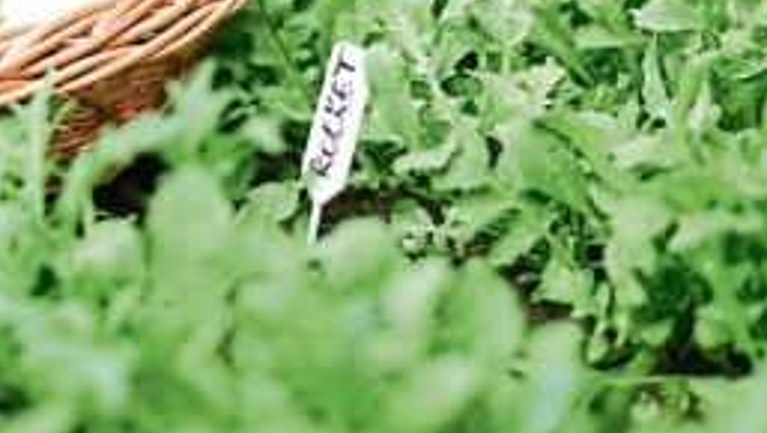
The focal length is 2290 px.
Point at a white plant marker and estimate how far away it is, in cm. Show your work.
Location: (335, 129)
Endpoints: (311, 243), (353, 46)
Apparent size = √((353 - 311)² + (243 - 46)²) = 201 px
Real size ≈ 8.9 cm
Distance from the camera = focal length × real size / apparent size = 2290 × 8.9 / 201 = 101.4 cm
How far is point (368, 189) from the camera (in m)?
1.124
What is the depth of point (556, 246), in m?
1.009
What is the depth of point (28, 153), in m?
0.969
